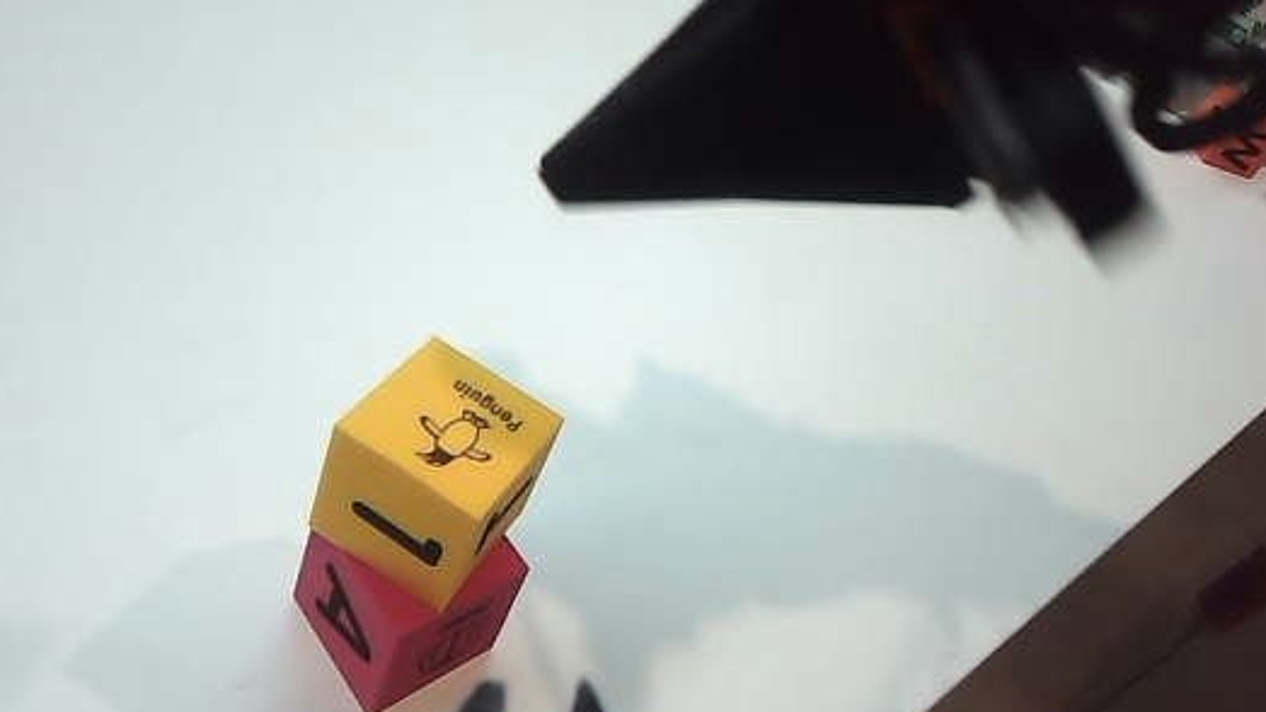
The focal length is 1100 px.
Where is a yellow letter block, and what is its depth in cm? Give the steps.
Position in the image: (434, 463)
Edges: (368, 561), (490, 372)
Size in the image = sqrt((490 - 368)**2 + (561 - 372)**2) = 225 px
Physical size ~ 6.8 cm
Depth = focal length * physical size / size in the image = 1100 * 6.8 / 225 = 33.2 cm
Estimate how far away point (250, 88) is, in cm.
56.1
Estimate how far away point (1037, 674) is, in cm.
138.9
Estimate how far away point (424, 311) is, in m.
0.493
